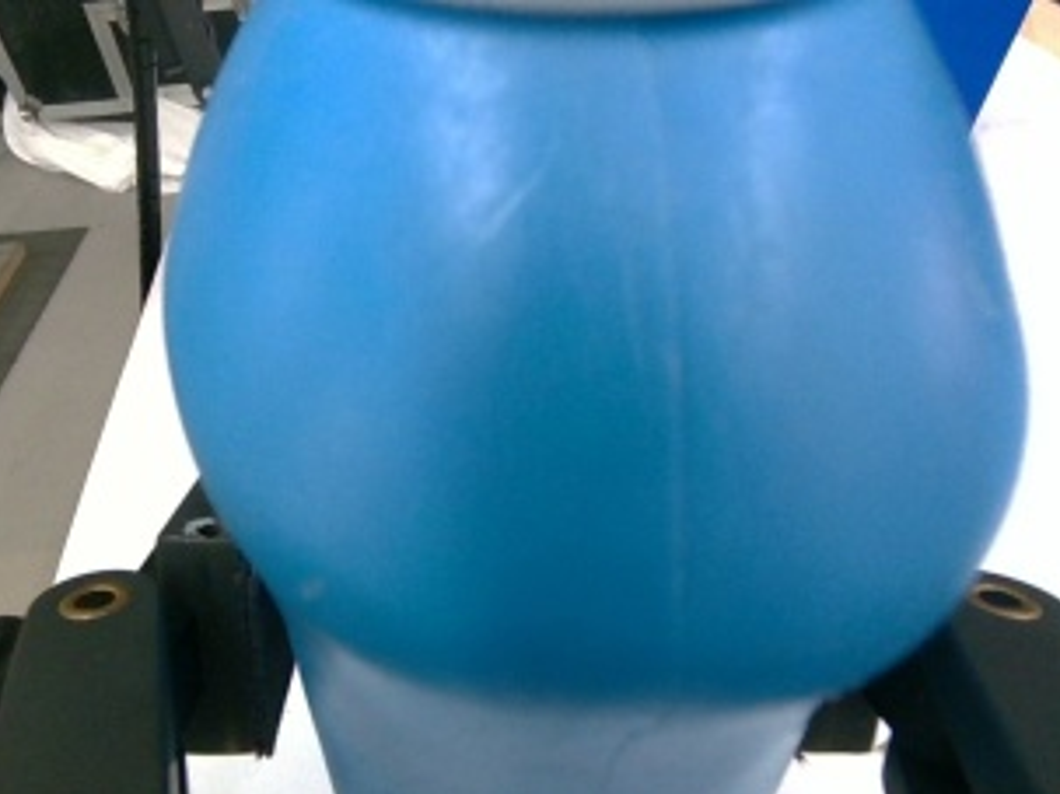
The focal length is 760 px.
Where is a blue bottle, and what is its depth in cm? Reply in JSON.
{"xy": [596, 341], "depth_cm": 4.8}
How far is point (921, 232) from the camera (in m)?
0.051
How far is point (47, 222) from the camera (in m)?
1.706
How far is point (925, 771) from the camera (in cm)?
6.9
